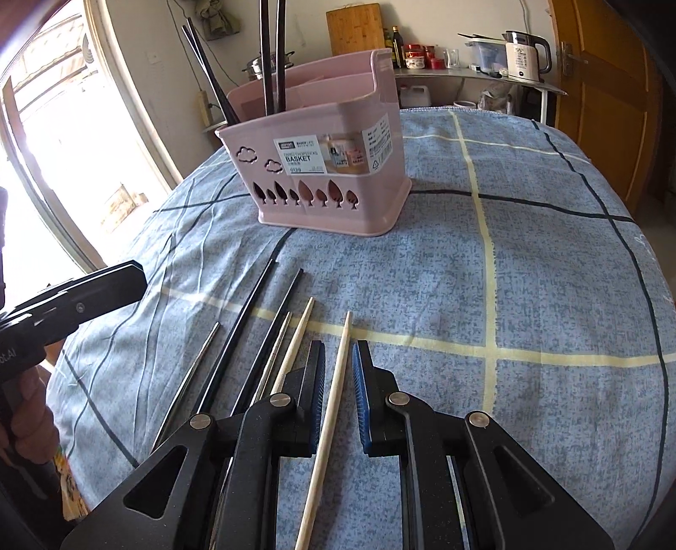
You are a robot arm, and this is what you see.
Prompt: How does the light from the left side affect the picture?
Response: The bright daylight on the left is overexposed, washing out much of the view outside.

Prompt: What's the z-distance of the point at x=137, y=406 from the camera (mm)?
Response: The depth is 147 mm.

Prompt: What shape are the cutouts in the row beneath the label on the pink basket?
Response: Pointed leaf shapes

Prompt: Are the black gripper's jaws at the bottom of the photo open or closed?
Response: The gripper is open, with a gap between its two jaws.

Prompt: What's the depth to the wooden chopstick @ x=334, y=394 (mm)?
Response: Close to 129 mm.

